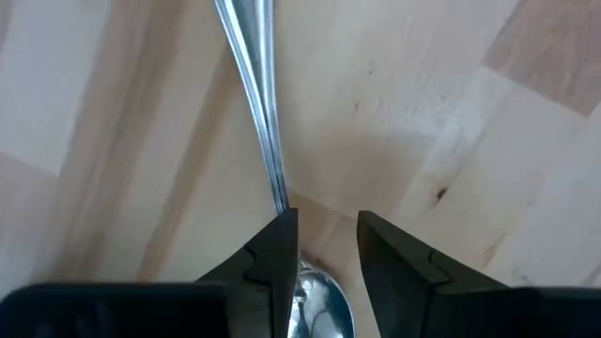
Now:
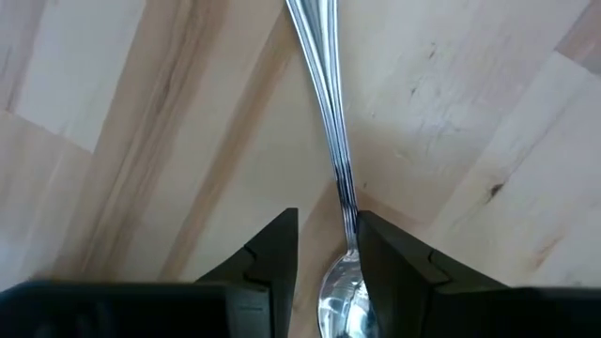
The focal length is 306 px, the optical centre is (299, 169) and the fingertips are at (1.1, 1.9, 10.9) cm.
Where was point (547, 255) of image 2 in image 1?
[494, 252]
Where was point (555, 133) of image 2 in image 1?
[490, 139]
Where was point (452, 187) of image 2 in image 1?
[400, 192]
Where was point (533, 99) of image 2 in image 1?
[467, 108]
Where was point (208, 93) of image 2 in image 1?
[165, 118]
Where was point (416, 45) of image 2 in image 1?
[356, 64]
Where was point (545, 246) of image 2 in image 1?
[492, 243]
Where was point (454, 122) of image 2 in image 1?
[397, 132]
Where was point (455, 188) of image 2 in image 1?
[404, 193]
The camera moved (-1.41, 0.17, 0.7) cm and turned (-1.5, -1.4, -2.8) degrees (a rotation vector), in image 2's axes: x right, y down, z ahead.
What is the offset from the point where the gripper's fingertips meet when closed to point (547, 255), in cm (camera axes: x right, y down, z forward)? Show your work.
Match in image 1: (494, 252)
Lens distortion: small
Without the rotation = (494, 252) rotated by (1.5, 1.4, 2.8) degrees = (499, 254)
Shift in x = 499 - 547 = -48 px
Pixels from centre = 499 - 299 = 200 px
Depth = (focal length * move right - pixels from centre * move ahead) / shift = (306 * (-1.41) - 200 * 0.7) / (-48) = (-431.46 - 140) / (-48) = -571.46 / (-48) = 11.9 cm
Right of the camera = (x - centre x) * depth / focal length = (547 - 299) * 11.9 / 306 = 9.6 cm
Down from the camera = (y - centre y) * depth / focal length = (255 - 169) * 11.9 / 306 = 3.3 cm
Offset = (right, down, depth) - fingertips = (9.6, 3.3, 11.9) - (1.1, 1.9, 10.9) = (8.5, 1.4, 1.0) cm
Between the fingers? no
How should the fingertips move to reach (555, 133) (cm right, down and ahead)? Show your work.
Match in image 1: (490, 139)
Lens distortion: small
Without the rotation = (490, 139) rotated by (1.5, 1.4, 2.8) degrees = (503, 140)
Shift in x = 503 - 555 = -52 px
Pixels from centre = 503 - 299 = 204 px
Depth = (focal length * move right - pixels from centre * move ahead) / shift = (306 * (-1.41) - 204 * 0.7) / (-52) = (-431.46 - 142.8) / (-52) = -574.26 / (-52) = 11.0 cm
Right of the camera = (x - centre x) * depth / focal length = (555 - 299) * 11.0 / 306 = 9.2 cm
Down from the camera = (y - centre y) * depth / focal length = (133 - 169) * 11.0 / 306 = -1.3 cm
Offset = (right, down, depth) - fingertips = (9.2, -1.3, 11.0) - (1.1, 1.9, 10.9) = (8.1, -3.2, 0.1) cm
Between the fingers? no
